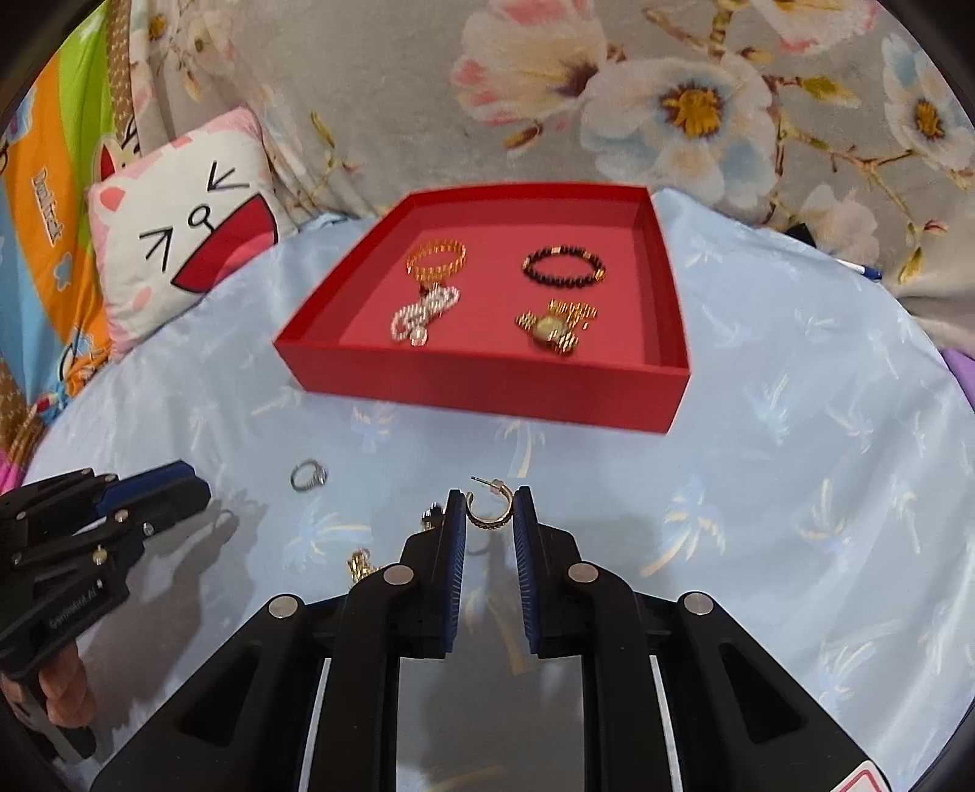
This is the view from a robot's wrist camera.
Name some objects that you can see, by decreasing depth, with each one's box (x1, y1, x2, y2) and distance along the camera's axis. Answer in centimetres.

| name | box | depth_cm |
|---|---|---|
| gold bangle | [406, 239, 466, 286] | 31.3 |
| black bead bracelet | [522, 246, 606, 288] | 27.6 |
| gold jewelry piece | [516, 300, 598, 355] | 23.2 |
| silver ring | [290, 459, 328, 492] | 19.5 |
| red box | [275, 183, 690, 432] | 15.9 |
| gold jewelry piece | [347, 548, 377, 586] | 15.8 |

